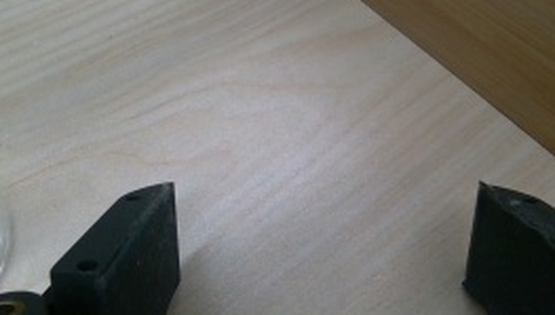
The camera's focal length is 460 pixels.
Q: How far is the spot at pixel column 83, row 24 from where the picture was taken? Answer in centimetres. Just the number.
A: 15.4
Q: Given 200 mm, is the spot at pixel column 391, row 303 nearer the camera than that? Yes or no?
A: Yes.
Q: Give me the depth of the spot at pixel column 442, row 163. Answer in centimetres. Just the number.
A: 12.0
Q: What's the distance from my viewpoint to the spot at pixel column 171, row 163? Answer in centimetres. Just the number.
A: 12.3
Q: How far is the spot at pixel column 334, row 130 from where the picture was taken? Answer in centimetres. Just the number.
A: 12.7
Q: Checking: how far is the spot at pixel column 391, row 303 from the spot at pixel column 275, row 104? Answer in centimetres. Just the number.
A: 6.4
